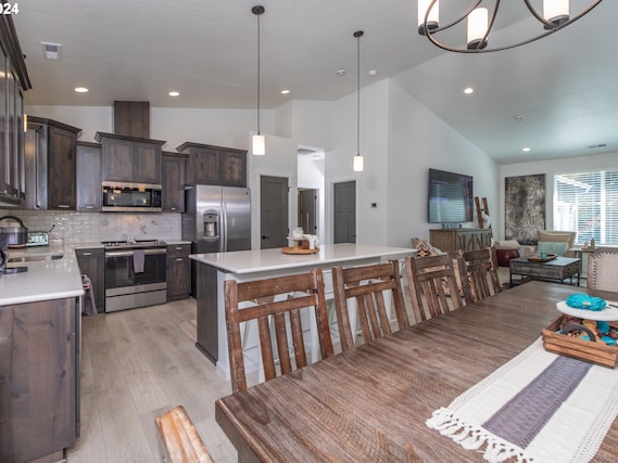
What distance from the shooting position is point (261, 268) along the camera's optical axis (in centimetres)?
235

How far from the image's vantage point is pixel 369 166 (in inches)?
229

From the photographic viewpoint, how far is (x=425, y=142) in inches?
250

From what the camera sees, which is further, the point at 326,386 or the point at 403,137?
the point at 403,137

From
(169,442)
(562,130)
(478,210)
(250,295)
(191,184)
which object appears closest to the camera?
(169,442)

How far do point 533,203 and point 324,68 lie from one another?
6967 mm

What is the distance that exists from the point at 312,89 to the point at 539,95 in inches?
149

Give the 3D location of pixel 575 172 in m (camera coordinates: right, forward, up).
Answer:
(6.49, 7.81, 1.43)

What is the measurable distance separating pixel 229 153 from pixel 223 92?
0.90 meters

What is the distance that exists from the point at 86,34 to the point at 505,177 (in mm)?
9548

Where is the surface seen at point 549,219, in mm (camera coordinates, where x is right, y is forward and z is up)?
(6072, 8119, 303)

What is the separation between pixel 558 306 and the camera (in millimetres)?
1317

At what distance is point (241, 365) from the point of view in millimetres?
1057

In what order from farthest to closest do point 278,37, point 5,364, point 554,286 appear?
point 278,37
point 554,286
point 5,364

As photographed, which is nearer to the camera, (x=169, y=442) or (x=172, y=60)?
(x=169, y=442)

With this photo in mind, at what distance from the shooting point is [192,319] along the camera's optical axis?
4.02 m

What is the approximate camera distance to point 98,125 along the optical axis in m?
4.99

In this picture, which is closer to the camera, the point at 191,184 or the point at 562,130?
the point at 191,184

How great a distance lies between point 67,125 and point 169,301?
8.90 feet

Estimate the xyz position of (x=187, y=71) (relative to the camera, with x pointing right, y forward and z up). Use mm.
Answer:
(-1513, 4126, 2006)

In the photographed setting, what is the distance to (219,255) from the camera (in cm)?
299

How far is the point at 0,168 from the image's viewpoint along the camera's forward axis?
1.75 meters

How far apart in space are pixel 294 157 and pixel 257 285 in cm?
485
